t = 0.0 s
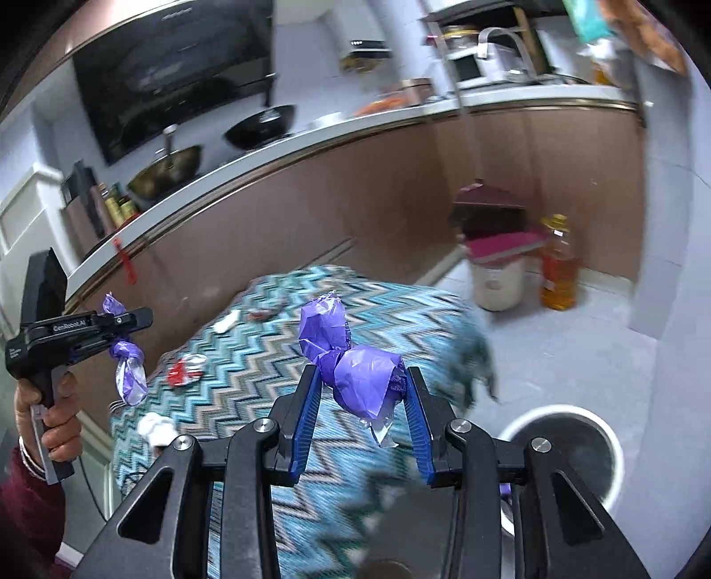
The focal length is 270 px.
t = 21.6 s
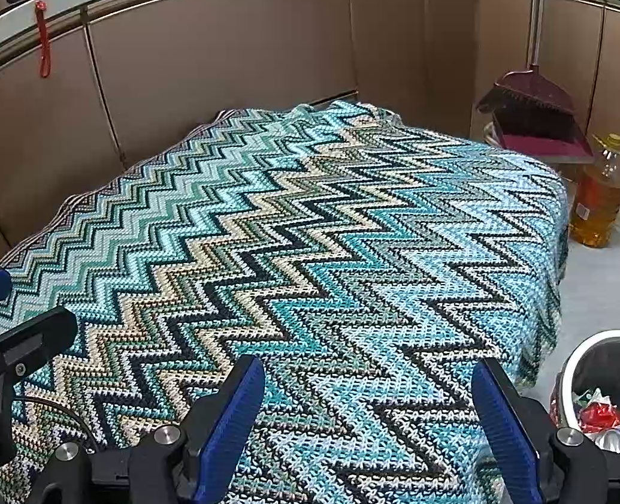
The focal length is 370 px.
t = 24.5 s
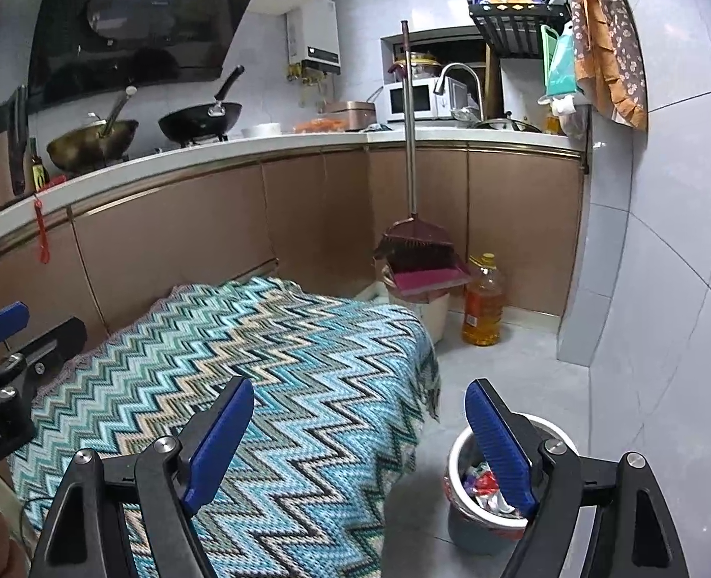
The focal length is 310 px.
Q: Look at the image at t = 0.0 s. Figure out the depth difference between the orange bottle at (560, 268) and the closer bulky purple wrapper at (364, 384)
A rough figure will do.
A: 26 inches.
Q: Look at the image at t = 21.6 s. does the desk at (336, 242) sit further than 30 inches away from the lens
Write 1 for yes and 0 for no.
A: 0
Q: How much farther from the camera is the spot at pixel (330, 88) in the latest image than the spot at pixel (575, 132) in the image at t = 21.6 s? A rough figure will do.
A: 38 inches.
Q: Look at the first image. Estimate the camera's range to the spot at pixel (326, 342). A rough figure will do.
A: 5 inches.
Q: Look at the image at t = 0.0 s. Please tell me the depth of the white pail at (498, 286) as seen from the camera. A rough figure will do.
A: 35 inches.
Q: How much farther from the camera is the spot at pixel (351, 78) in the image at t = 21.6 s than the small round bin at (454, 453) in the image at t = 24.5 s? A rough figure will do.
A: 14 inches.
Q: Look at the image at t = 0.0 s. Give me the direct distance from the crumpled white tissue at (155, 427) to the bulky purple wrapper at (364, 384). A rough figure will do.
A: 15 inches.
